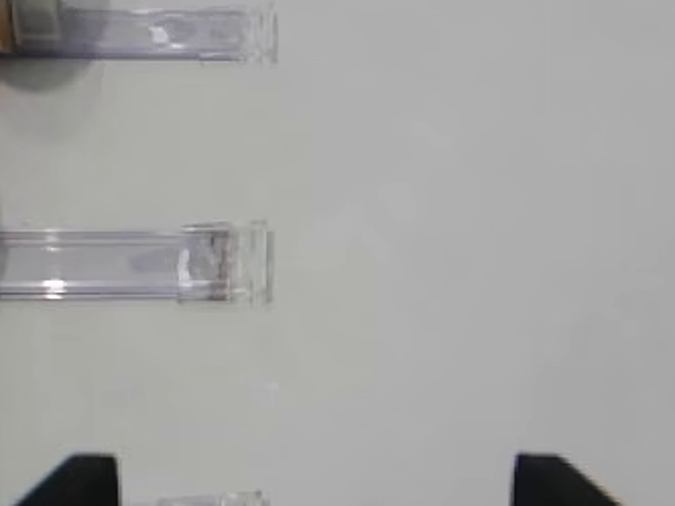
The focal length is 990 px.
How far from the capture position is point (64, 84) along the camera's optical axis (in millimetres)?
481

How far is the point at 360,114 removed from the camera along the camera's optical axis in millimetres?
473

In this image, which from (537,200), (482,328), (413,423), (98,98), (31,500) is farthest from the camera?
(98,98)

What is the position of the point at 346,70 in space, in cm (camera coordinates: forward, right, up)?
(49.3, 0.4, 8.9)

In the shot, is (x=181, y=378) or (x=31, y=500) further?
(x=181, y=378)

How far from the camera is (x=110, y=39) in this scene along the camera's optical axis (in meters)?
0.50

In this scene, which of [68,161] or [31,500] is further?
[68,161]

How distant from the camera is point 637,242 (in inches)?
16.69

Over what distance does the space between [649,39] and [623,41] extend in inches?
0.54

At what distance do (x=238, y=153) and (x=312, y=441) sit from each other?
153mm

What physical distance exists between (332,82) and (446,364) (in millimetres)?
170

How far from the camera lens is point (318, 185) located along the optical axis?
44.2 centimetres

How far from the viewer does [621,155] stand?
0.46 metres

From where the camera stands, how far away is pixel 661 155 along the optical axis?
0.46 meters

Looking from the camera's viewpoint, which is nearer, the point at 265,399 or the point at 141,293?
the point at 265,399

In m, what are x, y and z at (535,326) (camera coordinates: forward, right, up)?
(0.394, 0.079, -0.029)

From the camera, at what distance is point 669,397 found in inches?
14.75

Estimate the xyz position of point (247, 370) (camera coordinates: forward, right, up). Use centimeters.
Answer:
(37.7, -3.5, -4.5)

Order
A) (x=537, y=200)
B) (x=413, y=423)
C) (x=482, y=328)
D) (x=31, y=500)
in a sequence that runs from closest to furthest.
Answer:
(x=31, y=500) → (x=413, y=423) → (x=482, y=328) → (x=537, y=200)

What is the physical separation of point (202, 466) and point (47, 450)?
2.22 inches

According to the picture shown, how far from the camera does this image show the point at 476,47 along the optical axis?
50.5 centimetres

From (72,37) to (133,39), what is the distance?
3.0cm

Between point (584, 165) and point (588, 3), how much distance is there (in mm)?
121
